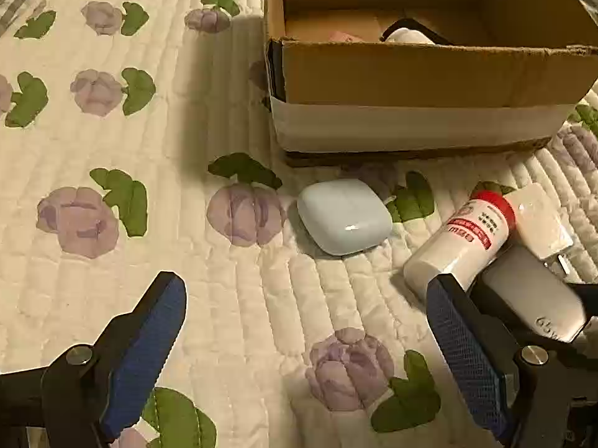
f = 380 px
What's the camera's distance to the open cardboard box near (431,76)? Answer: Approximately 19.0 centimeters
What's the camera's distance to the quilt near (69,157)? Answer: Approximately 19.1 centimeters
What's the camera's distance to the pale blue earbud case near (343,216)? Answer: Approximately 21.3 centimeters
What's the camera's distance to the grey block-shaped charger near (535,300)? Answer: Approximately 16.8 centimeters
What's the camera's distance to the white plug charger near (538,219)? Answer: Approximately 21.8 centimeters
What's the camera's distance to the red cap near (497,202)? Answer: Approximately 21.4 centimeters
